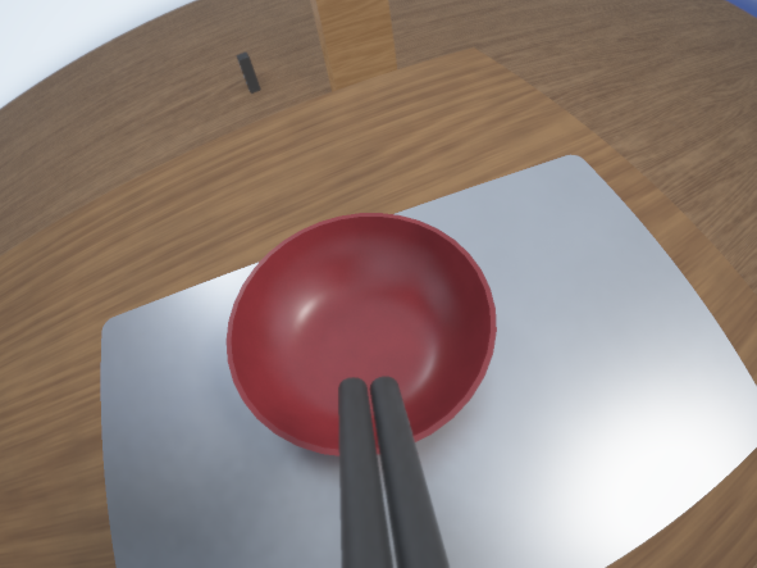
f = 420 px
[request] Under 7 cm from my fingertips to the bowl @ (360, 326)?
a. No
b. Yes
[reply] a.
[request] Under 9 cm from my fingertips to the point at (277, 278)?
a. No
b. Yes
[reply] a.
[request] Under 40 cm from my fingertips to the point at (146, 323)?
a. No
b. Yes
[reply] b.
